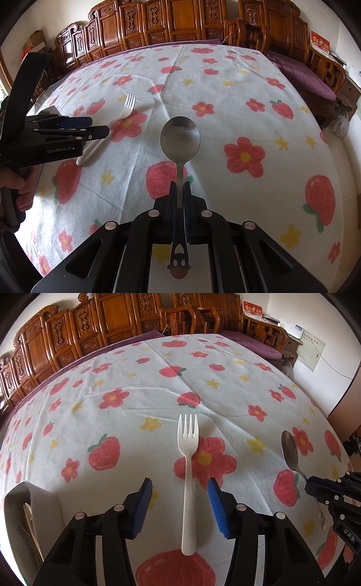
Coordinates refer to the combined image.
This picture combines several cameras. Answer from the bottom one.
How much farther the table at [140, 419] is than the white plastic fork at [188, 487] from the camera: 4.8 cm.
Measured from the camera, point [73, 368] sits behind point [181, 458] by 16.4 cm.
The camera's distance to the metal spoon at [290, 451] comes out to 12.3 cm.
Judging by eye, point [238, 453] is 15.7 cm from the camera.
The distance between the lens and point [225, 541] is 10.8 cm.
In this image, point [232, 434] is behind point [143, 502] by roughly 8.3 cm.
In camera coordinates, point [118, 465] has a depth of 15.0 cm.
